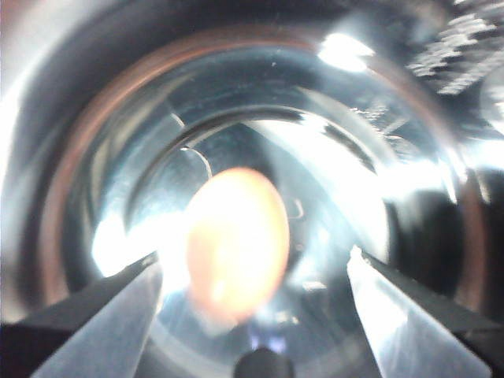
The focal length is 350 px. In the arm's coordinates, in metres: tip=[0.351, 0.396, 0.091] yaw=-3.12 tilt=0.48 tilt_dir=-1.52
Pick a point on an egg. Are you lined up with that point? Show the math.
Egg: pixel (237, 245)
Going straight down, the gripper lands at: (257, 256)
Offset right in the picture ≈ -0.008 m
Offset up in the picture ≈ 0.005 m
Picture right, in the arm's axes = (cos(yaw), sin(yaw)) = (cos(-3.12), sin(-3.12)) = (-1.000, -0.022)
Picture up, in the arm's axes = (-sin(yaw), cos(yaw)) = (0.022, -1.000)
Move = offset right · picture right + offset up · picture up = -0.008 · (-1.000, -0.022) + 0.005 · (0.022, -1.000) = (0.008, -0.005) m
New position = tip + move = (0.351, 0.396) + (0.008, -0.005) = (0.359, 0.391) m
Length of the move = √(0.008² + (-0.005)²) = 0.009 m
Lined up (within 0.02 m)? 0.009 < 0.02, so yes
